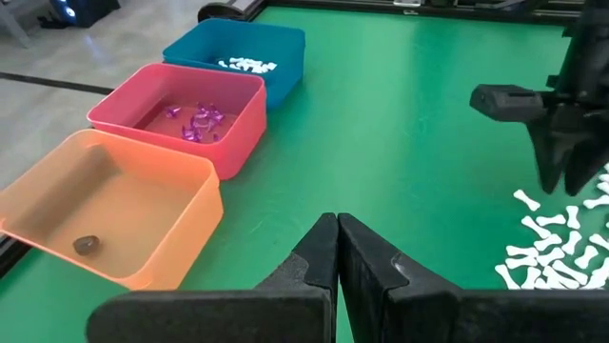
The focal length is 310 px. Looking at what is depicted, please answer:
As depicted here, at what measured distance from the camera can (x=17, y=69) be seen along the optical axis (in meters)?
2.12

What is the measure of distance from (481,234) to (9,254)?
477mm

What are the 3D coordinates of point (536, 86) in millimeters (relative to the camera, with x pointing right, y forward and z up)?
(328, 436, 125)

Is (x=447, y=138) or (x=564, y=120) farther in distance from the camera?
(x=447, y=138)

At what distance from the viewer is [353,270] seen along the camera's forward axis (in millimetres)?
81

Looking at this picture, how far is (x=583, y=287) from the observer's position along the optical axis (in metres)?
0.25

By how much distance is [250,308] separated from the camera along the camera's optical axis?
0.04 m

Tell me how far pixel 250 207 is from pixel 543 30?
59.8 centimetres

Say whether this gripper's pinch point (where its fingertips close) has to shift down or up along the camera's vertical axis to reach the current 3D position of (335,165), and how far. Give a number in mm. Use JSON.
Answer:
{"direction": "up", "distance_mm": 29}

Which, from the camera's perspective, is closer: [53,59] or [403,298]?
[403,298]

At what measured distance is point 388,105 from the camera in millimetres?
435

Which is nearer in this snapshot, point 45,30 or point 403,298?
point 403,298

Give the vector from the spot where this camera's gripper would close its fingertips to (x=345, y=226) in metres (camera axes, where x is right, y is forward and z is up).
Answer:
(0.002, -0.017, 0.003)

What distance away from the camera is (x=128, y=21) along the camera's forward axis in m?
2.54

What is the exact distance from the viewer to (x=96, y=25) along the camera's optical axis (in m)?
2.52

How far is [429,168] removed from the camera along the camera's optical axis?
0.35 m

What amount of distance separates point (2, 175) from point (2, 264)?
163.0 centimetres

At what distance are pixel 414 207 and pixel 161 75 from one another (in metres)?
0.38

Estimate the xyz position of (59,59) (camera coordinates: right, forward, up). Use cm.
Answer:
(-176.9, 217.4, 81.4)

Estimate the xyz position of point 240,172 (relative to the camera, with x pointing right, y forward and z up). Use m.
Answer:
(-0.081, 0.375, 0.001)

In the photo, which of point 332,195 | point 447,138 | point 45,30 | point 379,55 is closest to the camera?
point 332,195

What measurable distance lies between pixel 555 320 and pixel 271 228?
0.29 meters

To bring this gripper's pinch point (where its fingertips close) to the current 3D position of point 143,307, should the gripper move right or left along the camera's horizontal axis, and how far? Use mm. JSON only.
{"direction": "left", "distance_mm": 29}

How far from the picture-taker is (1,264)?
31.2 cm

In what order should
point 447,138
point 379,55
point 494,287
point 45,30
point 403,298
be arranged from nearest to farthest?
point 403,298 < point 494,287 < point 447,138 < point 379,55 < point 45,30

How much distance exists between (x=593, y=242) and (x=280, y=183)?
30.4 centimetres

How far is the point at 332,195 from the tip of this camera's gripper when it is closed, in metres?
0.23
